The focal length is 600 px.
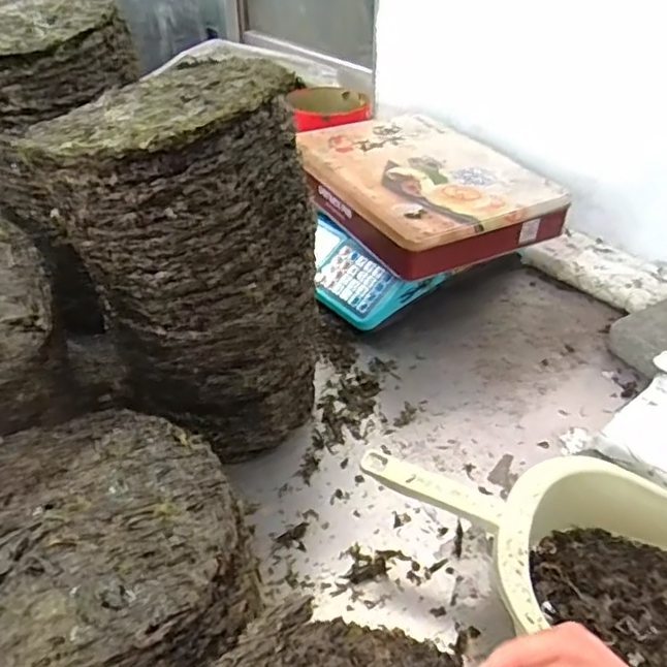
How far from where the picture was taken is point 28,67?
0.606m

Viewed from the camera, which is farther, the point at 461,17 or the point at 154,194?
the point at 461,17

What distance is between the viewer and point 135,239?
1.435 ft

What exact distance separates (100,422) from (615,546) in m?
0.474

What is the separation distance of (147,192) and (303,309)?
223 millimetres

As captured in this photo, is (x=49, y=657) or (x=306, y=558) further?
(x=306, y=558)

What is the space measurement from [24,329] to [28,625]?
0.697ft

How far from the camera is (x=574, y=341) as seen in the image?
33.87 inches

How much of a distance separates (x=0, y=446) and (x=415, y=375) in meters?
0.499

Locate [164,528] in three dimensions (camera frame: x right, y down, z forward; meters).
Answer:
(-0.108, 0.124, 0.380)

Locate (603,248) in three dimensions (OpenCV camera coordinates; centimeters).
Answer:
(45.7, -14.4, 100.8)

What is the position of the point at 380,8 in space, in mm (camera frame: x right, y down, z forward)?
(100, -694, 1274)

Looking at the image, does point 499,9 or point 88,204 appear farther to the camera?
point 499,9

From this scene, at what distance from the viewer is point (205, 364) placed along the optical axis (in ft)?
1.752

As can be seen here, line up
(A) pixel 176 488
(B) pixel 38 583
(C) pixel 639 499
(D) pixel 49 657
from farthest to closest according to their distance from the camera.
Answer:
(C) pixel 639 499, (A) pixel 176 488, (B) pixel 38 583, (D) pixel 49 657

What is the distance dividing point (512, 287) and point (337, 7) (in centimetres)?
106.2

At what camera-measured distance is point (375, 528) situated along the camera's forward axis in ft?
1.941

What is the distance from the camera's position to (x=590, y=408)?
2.439ft

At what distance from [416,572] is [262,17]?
1.716 meters

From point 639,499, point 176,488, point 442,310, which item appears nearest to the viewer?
point 176,488

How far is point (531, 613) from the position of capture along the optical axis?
431 mm

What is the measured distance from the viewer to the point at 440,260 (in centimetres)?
78.6

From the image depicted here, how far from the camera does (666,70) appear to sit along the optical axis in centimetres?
83.0
